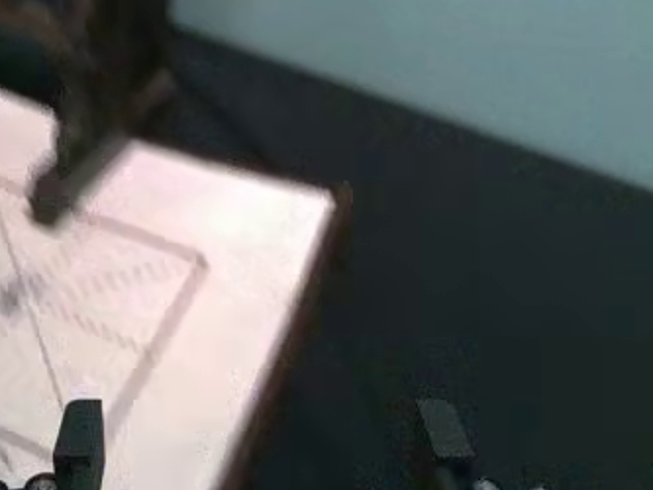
Of the spot at pixel (38, 32) and the spot at pixel (199, 30), which has the smaller depth?

the spot at pixel (38, 32)

For this image, determine the depth of the spot at pixel (142, 171).

33.0 cm

Need depth of the spot at pixel (251, 318) from the camera.

28.8 cm

From the camera, how far is the spot at pixel (283, 242)?

31.7 cm

How much is the distance from the spot at pixel (142, 171) to the spot at pixel (38, 32)?

7.3 cm

Find the distance between the spot at pixel (204, 269) and the camera.

29.9 cm

At what distance from the camera does the spot at pixel (314, 402) appear?

27.4 cm

